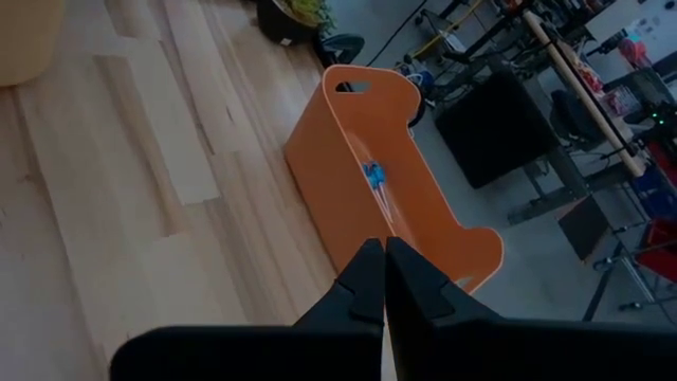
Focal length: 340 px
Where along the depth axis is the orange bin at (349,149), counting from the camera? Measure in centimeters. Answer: 32.8 cm
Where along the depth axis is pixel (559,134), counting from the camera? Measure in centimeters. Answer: 294.1 cm
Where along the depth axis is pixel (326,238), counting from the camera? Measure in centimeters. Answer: 39.9 cm
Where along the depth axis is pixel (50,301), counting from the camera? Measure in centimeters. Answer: 24.2 cm
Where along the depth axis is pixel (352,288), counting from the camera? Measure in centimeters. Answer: 7.1 cm
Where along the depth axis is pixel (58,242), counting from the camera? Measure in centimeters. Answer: 26.0 cm
